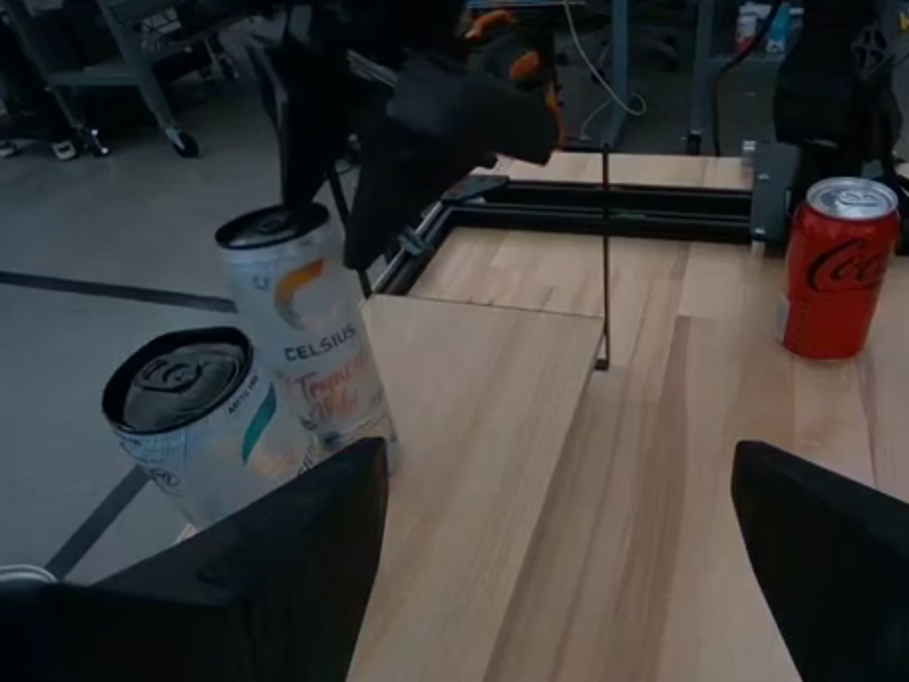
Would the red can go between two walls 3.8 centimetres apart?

nope

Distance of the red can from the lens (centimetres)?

40.8 centimetres

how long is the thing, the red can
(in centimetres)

13.1 centimetres

